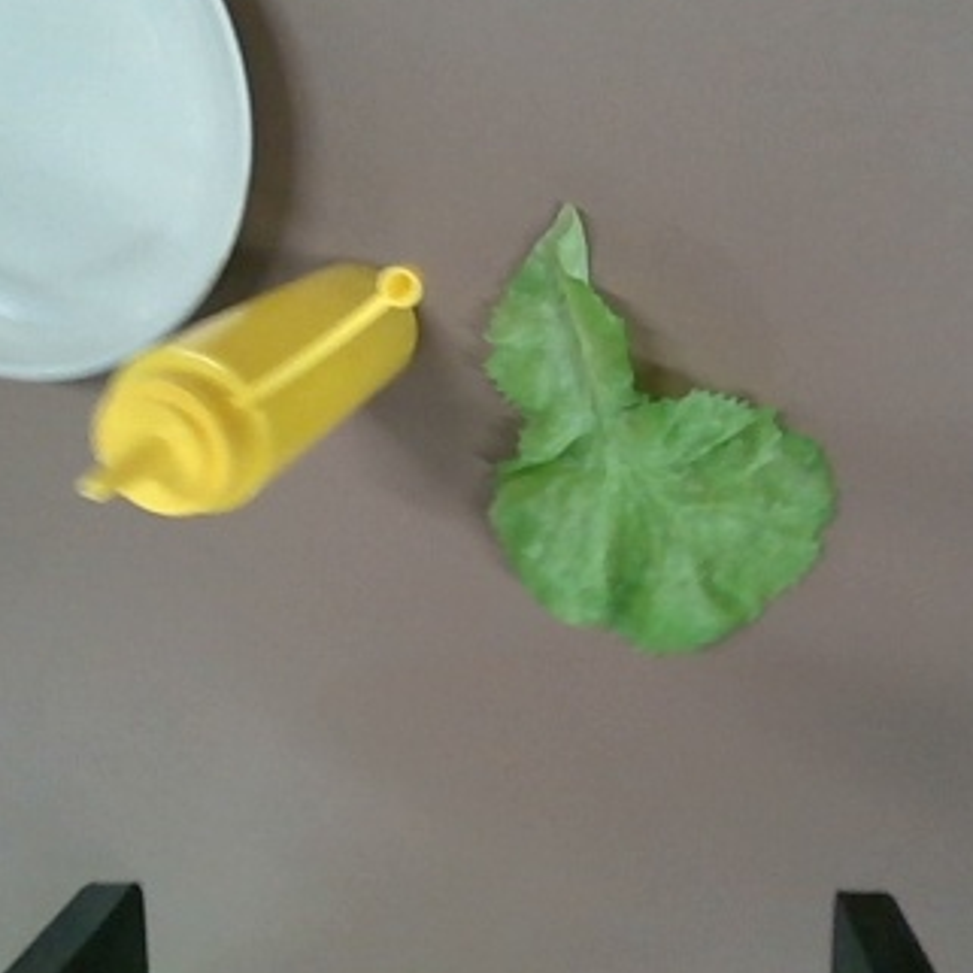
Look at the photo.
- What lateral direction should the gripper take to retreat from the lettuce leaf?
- left
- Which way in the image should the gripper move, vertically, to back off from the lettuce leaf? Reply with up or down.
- down
